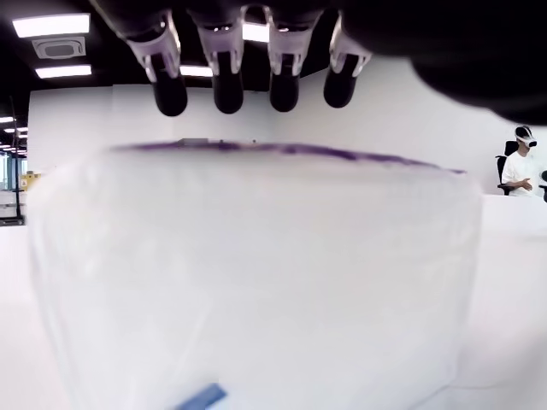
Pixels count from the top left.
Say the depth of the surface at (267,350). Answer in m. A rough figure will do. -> The surface at (267,350) sits about 0.06 metres away.
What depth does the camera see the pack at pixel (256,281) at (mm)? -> Its depth is about 54 millimetres.
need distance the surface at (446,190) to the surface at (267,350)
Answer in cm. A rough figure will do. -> That's roughly 5 centimetres.
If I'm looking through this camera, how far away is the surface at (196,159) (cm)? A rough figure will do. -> It's 5 centimetres away.
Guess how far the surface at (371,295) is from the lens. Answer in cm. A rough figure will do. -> The surface at (371,295) sits about 6 centimetres away.
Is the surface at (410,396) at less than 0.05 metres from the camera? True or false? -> False
